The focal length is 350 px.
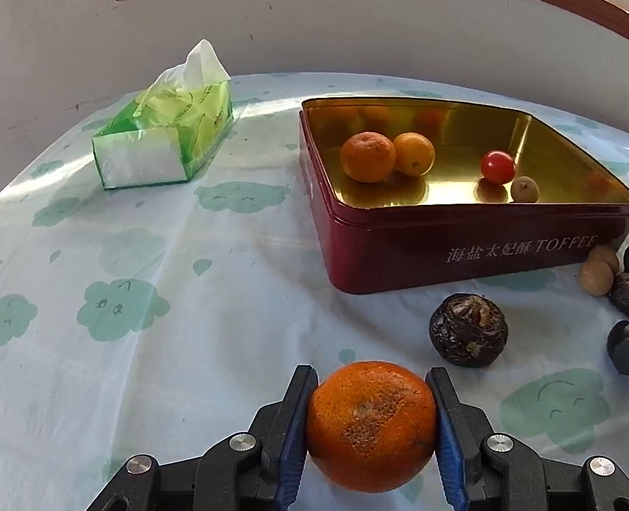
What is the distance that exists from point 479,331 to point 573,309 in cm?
8.7

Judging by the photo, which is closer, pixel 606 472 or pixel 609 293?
pixel 606 472

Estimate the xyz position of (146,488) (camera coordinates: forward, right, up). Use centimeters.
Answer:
(6.0, -4.0, -5.0)

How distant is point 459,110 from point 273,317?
26.3 cm

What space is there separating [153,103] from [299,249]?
0.622ft

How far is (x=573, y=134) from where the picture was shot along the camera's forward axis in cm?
41.6

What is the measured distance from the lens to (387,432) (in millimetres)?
82

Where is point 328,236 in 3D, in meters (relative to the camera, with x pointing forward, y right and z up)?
(0.172, 0.007, 0.009)

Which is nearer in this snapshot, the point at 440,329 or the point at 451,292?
the point at 440,329

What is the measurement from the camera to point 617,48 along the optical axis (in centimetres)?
45.9

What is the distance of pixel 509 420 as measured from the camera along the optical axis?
12.2cm

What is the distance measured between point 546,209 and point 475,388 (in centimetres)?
10.5

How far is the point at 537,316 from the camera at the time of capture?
0.164m

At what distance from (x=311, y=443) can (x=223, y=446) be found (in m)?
0.027

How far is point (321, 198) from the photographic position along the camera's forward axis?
0.176 meters

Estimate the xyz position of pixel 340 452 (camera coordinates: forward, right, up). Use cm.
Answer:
(8.3, 0.5, -5.2)

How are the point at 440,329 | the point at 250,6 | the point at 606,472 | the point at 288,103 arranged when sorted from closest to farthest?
1. the point at 606,472
2. the point at 440,329
3. the point at 288,103
4. the point at 250,6

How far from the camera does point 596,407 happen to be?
119mm

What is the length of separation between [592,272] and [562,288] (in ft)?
0.075

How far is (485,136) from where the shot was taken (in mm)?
317

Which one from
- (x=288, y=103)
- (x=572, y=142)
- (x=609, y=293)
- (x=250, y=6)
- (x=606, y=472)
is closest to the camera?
(x=606, y=472)

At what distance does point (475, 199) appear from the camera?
0.825 ft
